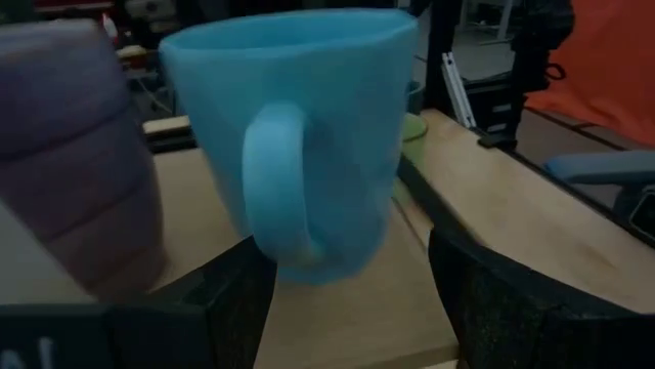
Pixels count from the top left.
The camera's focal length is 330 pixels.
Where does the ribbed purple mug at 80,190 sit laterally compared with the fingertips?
left 8.7cm
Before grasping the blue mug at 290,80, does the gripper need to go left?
yes
